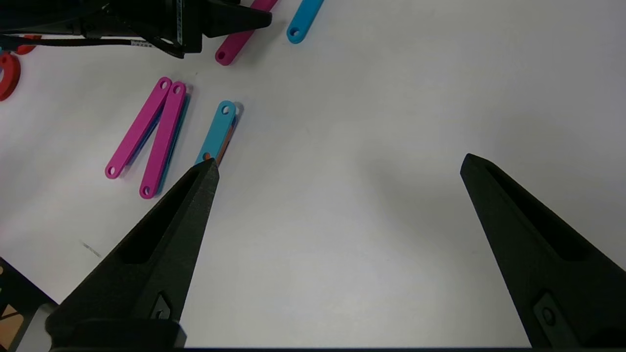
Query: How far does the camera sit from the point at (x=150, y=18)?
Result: 0.251 m.
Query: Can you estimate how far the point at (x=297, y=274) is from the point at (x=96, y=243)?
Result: 0.246 m.
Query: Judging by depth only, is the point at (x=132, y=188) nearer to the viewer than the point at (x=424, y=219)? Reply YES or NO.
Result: NO.
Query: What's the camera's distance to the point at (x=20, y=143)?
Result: 0.426 m.
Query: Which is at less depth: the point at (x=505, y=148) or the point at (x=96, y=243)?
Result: The point at (x=505, y=148).
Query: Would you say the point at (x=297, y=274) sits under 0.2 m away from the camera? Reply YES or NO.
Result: NO.
